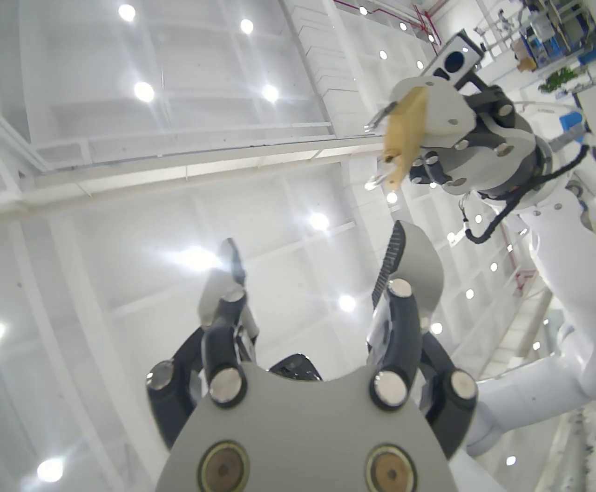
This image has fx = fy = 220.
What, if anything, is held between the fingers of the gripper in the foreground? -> Nothing; it is empty
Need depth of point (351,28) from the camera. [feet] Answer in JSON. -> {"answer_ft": 15.0}
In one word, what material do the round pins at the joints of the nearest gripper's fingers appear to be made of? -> Metal
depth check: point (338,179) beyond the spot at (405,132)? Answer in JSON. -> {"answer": true}
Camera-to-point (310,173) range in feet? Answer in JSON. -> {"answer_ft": 11.8}
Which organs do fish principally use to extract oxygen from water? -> Fish principally use their gills to extract oxygen from water.
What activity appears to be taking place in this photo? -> Robot arms handling an object
